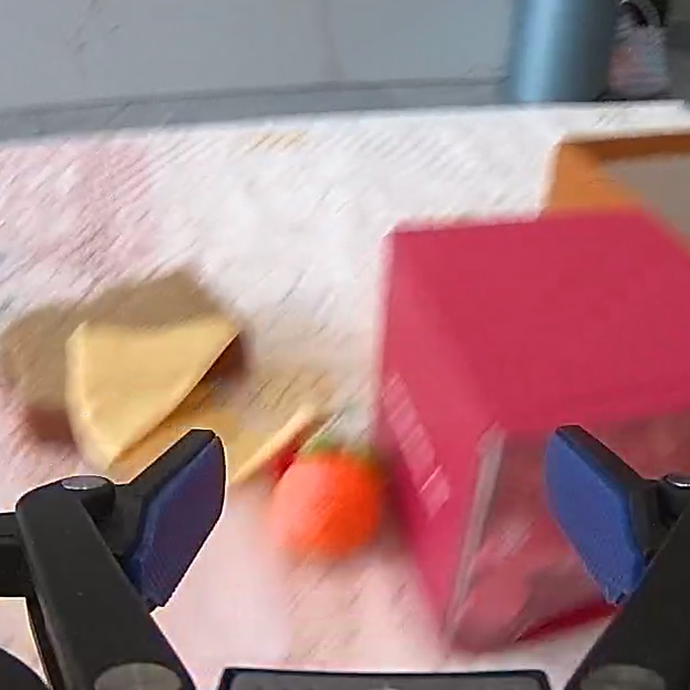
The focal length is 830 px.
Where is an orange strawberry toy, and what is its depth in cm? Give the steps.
Position in the image: (328, 501)
Endpoints: (310, 561), (348, 443)
Span in pixels = √((348 - 310)² + (561 - 443)²) = 124 px
Actual span ≈ 4.8 cm
Depth = focal length · actual span / span in pixels = 830 · 4.8 / 124 = 32.1 cm
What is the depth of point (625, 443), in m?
0.231
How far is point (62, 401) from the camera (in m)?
0.334
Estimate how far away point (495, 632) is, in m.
0.269
